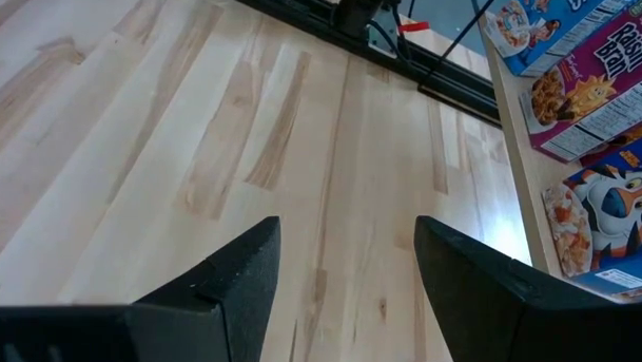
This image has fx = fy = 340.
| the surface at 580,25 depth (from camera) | 0.31 m. |
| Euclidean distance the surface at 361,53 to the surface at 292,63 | 0.13 m. |
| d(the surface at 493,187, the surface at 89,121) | 0.50 m. |
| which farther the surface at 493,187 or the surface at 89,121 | The surface at 493,187. |
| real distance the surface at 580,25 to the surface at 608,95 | 0.10 m. |
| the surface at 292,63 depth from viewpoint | 0.46 m. |
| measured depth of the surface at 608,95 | 0.25 m. |
